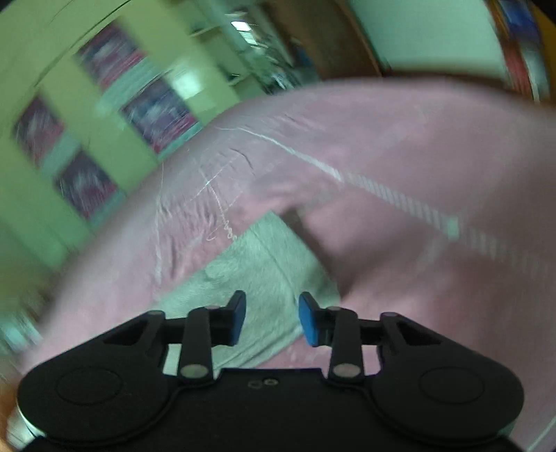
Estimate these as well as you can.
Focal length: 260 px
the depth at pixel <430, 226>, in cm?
Maybe 19.3 centimetres.
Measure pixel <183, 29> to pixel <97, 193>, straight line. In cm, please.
Best guess: 134.7 centimetres.
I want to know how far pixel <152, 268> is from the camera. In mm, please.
448 millimetres, roughly.
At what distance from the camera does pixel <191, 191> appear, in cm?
Around 58.9 centimetres.
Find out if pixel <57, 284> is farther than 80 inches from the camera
no
